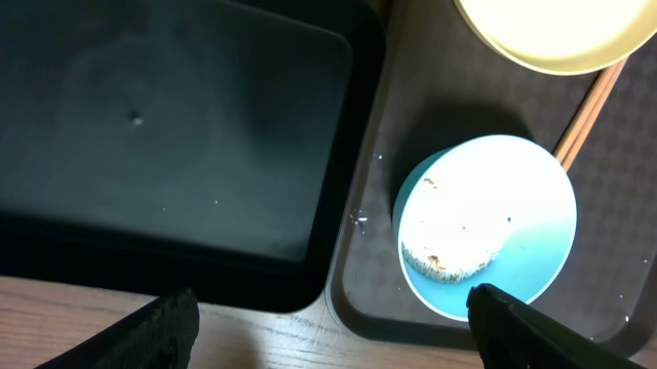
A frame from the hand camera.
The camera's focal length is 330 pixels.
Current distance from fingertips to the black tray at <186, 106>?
168 mm
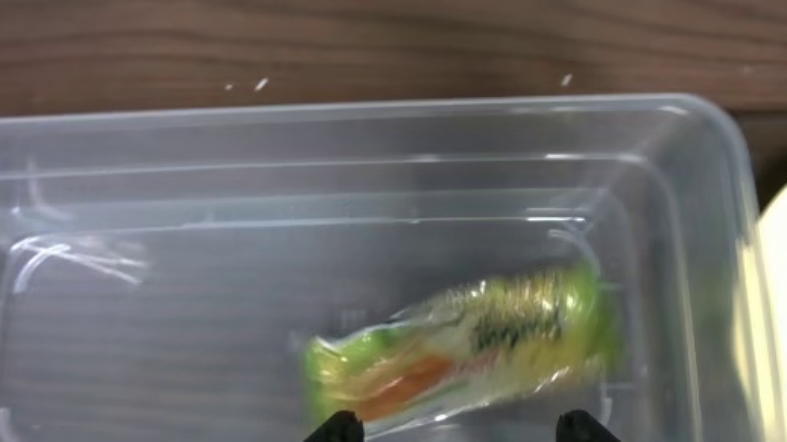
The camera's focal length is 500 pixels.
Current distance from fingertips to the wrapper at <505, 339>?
124 mm
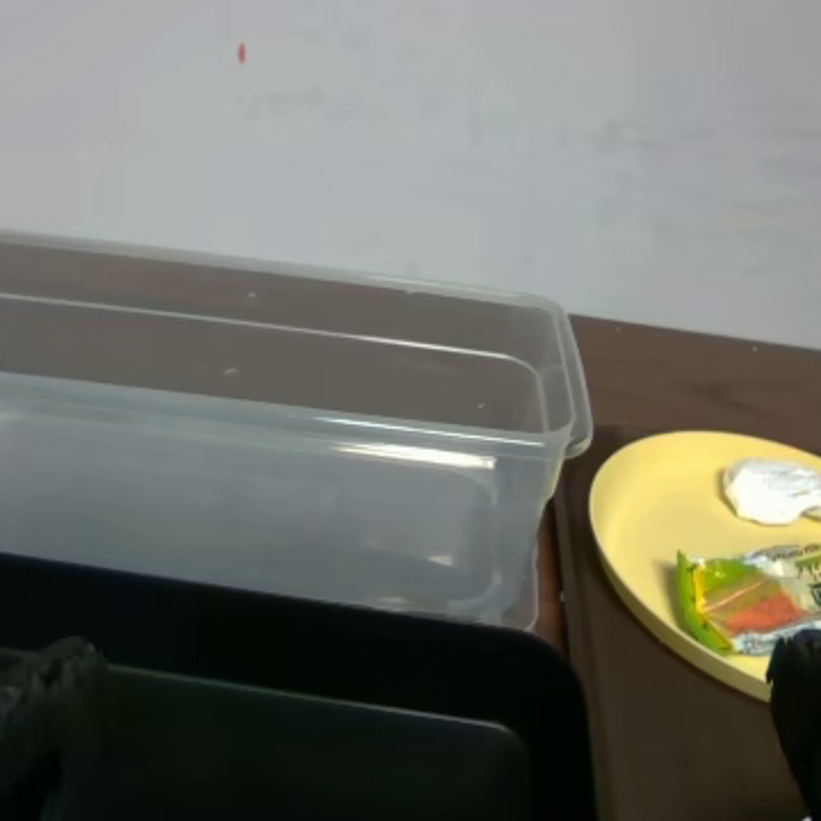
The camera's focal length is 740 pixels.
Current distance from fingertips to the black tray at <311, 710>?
197 mm
